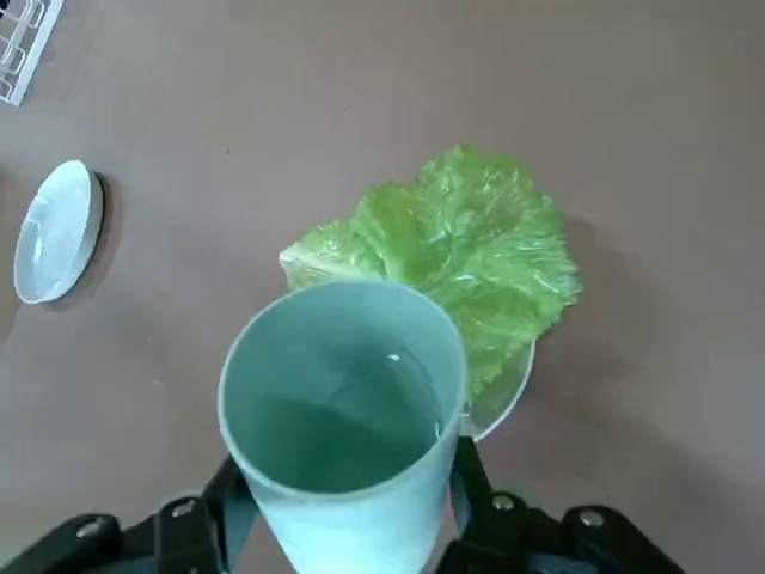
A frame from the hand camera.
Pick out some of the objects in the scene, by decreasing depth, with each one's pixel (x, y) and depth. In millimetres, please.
1. white bowl: [59, 233]; 580 mm
2. green lettuce leaf: [473, 232]; 222 mm

